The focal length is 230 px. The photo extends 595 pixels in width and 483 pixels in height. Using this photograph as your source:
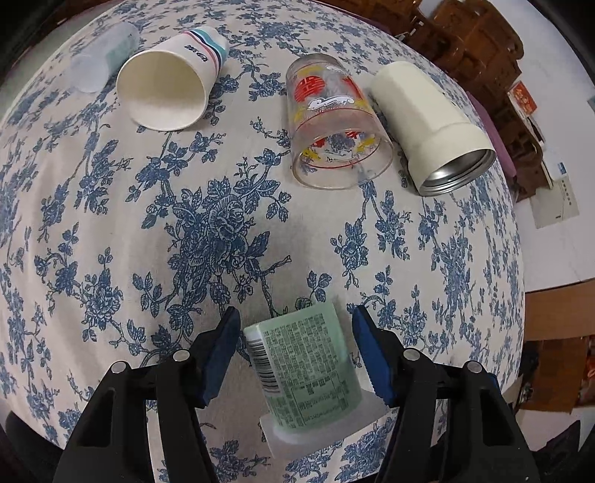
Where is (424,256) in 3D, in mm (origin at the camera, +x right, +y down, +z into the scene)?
(116, 4, 186)

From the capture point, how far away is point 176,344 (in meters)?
0.112

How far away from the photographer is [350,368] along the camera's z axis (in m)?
0.093

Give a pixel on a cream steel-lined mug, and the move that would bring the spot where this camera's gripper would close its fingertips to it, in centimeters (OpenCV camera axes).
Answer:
(431, 126), offset (11.0, -13.8, 1.2)

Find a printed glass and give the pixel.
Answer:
[335, 123]

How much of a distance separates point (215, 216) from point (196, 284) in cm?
4.4

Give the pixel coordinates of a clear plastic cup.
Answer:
(104, 56)

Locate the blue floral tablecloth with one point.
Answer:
[149,242]

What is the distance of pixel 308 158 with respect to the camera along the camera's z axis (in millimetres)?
162

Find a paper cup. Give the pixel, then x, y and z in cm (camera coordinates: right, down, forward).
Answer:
(171, 78), at (-8.0, -11.1, 9.6)

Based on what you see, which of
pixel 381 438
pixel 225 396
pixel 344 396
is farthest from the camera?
pixel 381 438

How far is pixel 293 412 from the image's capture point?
0.080m

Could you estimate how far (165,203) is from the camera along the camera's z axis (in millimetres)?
125

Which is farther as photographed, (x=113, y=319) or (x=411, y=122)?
(x=411, y=122)

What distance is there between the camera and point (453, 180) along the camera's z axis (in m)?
0.197

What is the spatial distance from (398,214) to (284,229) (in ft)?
0.346

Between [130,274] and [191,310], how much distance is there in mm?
45

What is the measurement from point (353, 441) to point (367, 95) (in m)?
0.349

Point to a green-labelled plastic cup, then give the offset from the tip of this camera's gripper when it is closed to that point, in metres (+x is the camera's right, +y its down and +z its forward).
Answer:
[311, 372], offset (0.006, 0.015, -0.045)

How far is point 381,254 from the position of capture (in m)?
0.169

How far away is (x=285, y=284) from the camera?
0.141 meters

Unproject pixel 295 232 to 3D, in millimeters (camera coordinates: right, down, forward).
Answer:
(-1, -13, 150)

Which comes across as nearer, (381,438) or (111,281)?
(111,281)
